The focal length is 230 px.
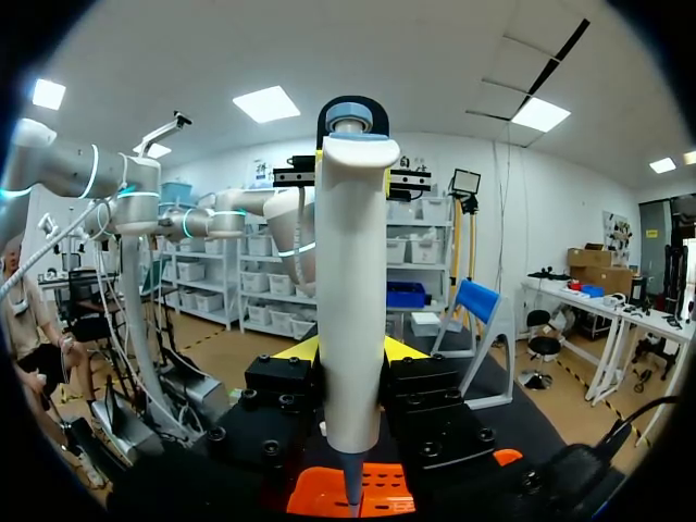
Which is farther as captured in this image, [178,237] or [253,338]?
[253,338]

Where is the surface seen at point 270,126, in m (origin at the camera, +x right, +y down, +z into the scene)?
(-1.077, -1.664, 2.536)

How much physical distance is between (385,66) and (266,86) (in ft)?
3.755

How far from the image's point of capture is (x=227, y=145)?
2.937 meters

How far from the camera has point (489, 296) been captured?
434 mm

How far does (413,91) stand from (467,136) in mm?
1185

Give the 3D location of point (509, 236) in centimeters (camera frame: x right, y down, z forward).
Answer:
(202.3, -22.4, 245.8)

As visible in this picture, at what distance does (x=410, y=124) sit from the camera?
2.452 m

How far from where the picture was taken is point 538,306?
7.443ft

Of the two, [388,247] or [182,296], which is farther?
[182,296]

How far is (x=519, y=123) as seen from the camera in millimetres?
1843

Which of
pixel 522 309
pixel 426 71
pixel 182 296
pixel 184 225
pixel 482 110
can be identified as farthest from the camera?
pixel 182 296

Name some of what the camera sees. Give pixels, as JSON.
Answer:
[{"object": "white pipette", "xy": [350, 283]}, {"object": "orange bin", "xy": [382, 488]}]

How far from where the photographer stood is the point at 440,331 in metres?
0.673

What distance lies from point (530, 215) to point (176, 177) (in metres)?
5.995

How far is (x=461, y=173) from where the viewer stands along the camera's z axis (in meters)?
1.778

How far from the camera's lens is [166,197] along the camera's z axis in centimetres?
265.6

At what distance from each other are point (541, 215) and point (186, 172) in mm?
5889
